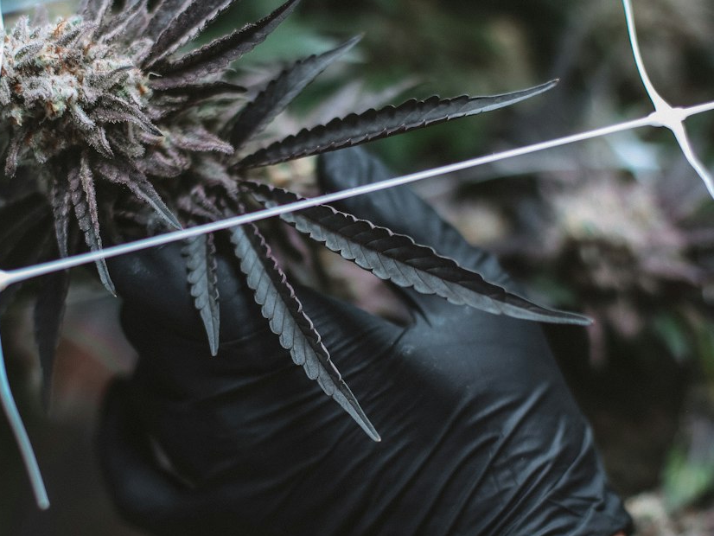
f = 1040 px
Need the dark purple leaf @ (x=404, y=260)'s length. Measure in centimetres.

Estimated 9.9cm.

The cannabis flower @ (x=191, y=152) to the black nitrile glove @ (x=342, y=489), how far (centimetres)?

It's about 11.3cm.

